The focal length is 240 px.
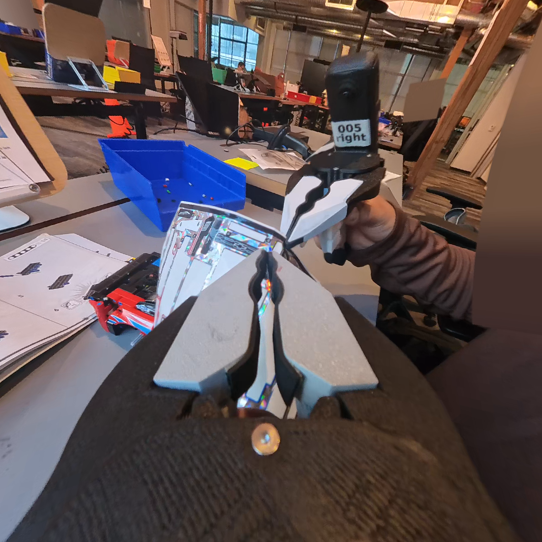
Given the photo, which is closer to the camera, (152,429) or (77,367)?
(152,429)

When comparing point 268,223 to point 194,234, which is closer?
point 194,234

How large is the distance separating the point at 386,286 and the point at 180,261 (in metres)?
0.296

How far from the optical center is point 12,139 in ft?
1.185

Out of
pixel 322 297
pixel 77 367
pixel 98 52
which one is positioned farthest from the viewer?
pixel 98 52

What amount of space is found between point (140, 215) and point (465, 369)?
0.593m

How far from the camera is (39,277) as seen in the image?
32.3 centimetres

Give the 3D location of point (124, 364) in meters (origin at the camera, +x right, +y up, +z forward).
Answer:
(-0.043, -0.027, 0.068)

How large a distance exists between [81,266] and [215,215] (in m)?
0.278

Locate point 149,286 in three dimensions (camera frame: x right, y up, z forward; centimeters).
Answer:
(-15.0, -1.9, 28.8)

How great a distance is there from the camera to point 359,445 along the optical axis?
4.9cm

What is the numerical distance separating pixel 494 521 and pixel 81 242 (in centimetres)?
51.2

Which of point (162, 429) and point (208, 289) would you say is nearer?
point (162, 429)

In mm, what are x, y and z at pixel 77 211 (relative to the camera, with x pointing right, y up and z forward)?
(-391, 120, 470)

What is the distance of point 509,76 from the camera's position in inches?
182.61

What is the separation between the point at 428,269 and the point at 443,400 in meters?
0.160

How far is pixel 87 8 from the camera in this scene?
1308 mm

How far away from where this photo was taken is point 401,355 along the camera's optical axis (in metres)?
0.072

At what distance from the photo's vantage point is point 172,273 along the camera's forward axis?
0.728ft

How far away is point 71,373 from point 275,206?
57.2cm

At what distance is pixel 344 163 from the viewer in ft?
0.813

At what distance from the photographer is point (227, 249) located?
204 mm

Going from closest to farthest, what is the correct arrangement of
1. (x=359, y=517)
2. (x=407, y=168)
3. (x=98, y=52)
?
(x=359, y=517)
(x=98, y=52)
(x=407, y=168)
